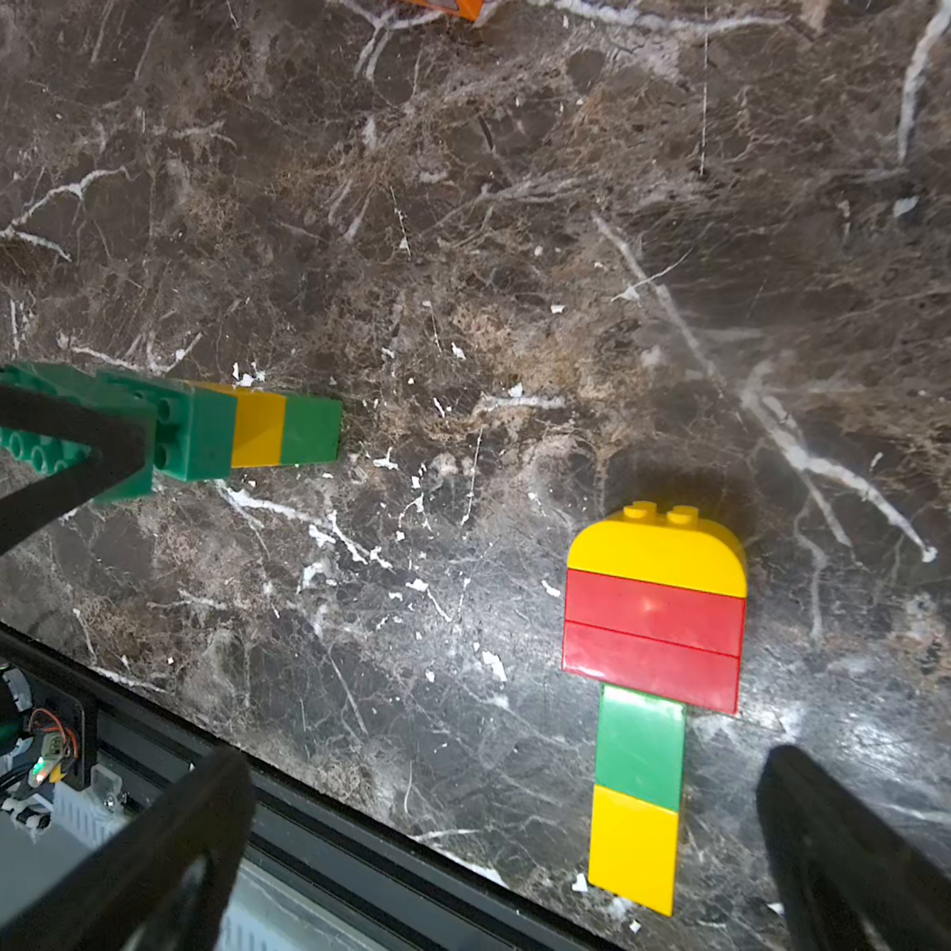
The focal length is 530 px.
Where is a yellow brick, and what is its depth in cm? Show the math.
Position in the image: (631, 866)
Edges: (629, 899), (638, 799)
Size in pixels = sqrt((638 - 629)**2 + (899 - 799)**2) = 100 px
Physical size ~ 3.7 cm
Distance from the camera = focal length * physical size / size in pixels = 530 * 3.7 / 100 = 19.6 cm
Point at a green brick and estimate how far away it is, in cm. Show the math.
Position in the image: (642, 724)
Edges: (636, 797), (645, 694)
Size in pixels = sqrt((645 - 636)**2 + (797 - 694)**2) = 103 px
Physical size ~ 3.7 cm
Distance from the camera = focal length * physical size / size in pixels = 530 * 3.7 / 103 = 19.0 cm
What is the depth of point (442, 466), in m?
0.265
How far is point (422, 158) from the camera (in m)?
0.261
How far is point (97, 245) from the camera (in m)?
0.377
